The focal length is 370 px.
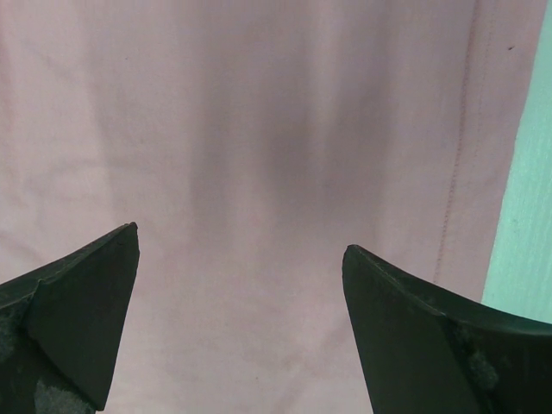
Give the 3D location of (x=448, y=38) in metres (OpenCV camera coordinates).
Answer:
(0.072, -0.071, 0.163)

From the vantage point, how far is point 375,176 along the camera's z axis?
185 millimetres

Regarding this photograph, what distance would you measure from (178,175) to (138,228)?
4.4 centimetres

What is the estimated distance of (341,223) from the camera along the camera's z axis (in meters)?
0.195

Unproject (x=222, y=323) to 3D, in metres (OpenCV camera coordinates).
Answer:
(-0.033, 0.071, 0.226)

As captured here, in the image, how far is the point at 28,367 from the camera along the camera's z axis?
72 mm

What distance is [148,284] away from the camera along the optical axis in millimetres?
228

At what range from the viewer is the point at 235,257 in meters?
0.211

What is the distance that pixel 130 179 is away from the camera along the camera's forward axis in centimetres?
20.9

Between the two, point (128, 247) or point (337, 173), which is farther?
point (337, 173)

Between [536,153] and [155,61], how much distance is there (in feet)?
0.600

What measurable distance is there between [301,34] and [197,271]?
139mm

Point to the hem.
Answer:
[461, 155]

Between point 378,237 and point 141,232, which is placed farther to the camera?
point 141,232

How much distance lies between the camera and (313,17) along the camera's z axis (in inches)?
6.67

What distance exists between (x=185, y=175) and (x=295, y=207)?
2.47 inches

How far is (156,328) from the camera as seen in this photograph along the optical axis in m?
0.237

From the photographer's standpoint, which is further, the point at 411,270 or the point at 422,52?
the point at 411,270
